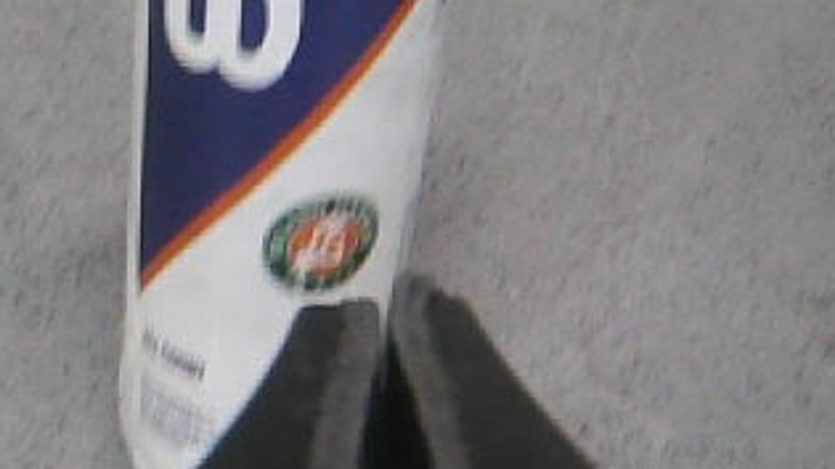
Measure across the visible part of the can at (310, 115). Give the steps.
True size ≈ 6.5 cm
Endpoints: (135, 111), (426, 119)
Size in the image = sqrt((426 - 135)^2 + (119 - 111)^2) = 291 px
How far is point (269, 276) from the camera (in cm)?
29.3
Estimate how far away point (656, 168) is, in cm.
51.9
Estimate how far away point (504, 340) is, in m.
0.435
